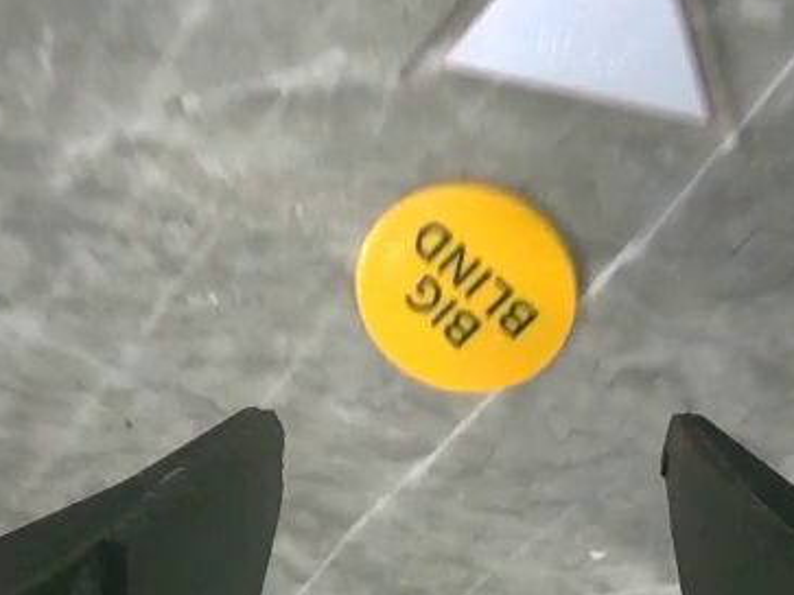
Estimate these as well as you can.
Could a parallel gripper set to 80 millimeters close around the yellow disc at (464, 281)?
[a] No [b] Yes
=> [b] Yes
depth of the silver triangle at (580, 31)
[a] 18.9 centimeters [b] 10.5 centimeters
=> [a] 18.9 centimeters
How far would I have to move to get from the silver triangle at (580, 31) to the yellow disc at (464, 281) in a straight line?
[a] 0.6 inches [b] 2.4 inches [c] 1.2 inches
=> [b] 2.4 inches
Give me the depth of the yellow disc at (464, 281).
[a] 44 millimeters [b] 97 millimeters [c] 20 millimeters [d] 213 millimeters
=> [d] 213 millimeters
